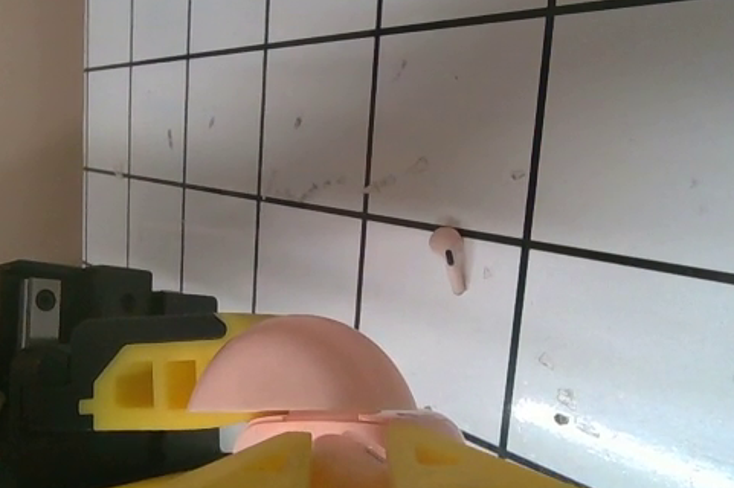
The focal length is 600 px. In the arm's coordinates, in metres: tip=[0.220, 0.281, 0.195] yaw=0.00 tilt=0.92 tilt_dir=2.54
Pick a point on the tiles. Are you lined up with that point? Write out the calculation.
Tiles: at (641, 371)
Going straight down, the gripper lands at: (348, 462)
Gap right in the image ≈ -0.026 m, ignoring height (the point only appears right of the landing spot because of the viewpoint)
Gap up in the image ≈ -0.019 m, ignoring height (the point only appears above the landing spot because of the viewpoint)
Image right, in the arm's axes = (cos(yaw), sin(yaw)) = (cos(0.00), sin(0.00)) = (1.000, 0.000)
Image up, in the arm's axes = (-sin(yaw), cos(yaw)) = (0.000, 1.000)
Move = gap right × image right + gap up × image up = -0.026 × (1.000, 0.000) + (-0.019) × (0.000, 1.000) = (-0.026, -0.019) m
New position = tip + move = (0.220, 0.281) + (-0.026, -0.019) = (0.194, 0.262) m
Distance to move = √((-0.026)² + (-0.019)²) = 0.032 m
Lined up (within 0.02 m)? 0.032 ≥ 0.02, so no
